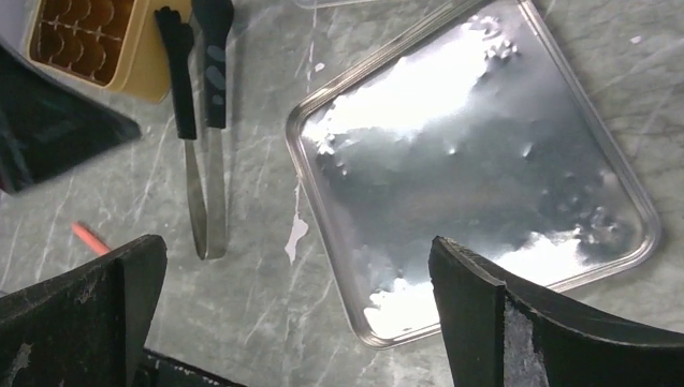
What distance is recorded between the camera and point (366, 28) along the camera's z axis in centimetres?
33.9

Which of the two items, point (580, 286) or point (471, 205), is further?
point (471, 205)

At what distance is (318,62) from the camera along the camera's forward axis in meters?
0.36

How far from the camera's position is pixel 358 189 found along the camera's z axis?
1.086 feet

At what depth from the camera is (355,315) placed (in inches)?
12.69

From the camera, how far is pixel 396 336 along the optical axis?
1.006ft

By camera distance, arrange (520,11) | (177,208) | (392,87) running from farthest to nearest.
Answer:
(177,208) > (392,87) > (520,11)

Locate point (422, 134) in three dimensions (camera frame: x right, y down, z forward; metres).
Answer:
(0.052, -0.039, 0.310)

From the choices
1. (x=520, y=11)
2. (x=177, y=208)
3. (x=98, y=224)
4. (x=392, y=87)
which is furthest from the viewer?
(x=98, y=224)

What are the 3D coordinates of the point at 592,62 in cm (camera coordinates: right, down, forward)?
(13.8, -7.2, 26.4)

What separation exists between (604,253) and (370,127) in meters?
0.16

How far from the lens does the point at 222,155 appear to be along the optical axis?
401 millimetres

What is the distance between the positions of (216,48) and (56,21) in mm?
215

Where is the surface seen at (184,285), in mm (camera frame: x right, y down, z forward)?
(-143, 83, 413)

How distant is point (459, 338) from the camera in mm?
122

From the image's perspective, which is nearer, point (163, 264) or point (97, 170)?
point (163, 264)

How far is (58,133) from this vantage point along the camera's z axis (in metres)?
0.25

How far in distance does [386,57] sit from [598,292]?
0.20 metres

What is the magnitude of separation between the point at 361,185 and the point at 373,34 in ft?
0.36

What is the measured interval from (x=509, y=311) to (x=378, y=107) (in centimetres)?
25.1

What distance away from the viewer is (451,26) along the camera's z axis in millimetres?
306

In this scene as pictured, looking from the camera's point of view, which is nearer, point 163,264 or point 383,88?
point 163,264

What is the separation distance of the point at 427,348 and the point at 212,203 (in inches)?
8.58
